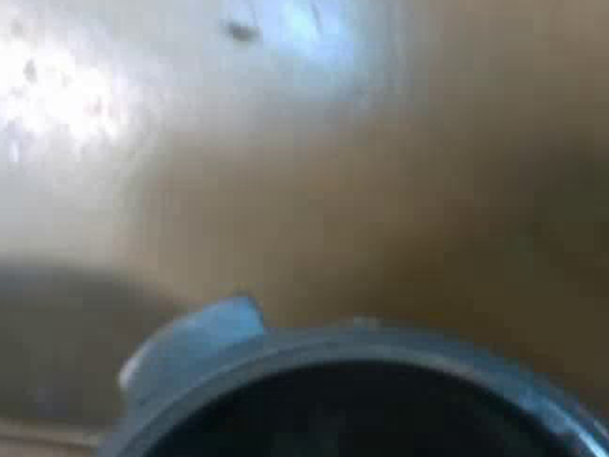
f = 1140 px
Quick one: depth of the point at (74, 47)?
about 143 mm
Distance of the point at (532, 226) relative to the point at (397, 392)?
about 38 mm
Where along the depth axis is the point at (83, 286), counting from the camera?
about 153 mm
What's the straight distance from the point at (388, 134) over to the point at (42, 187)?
about 45 mm
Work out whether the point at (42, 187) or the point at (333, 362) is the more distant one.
the point at (42, 187)
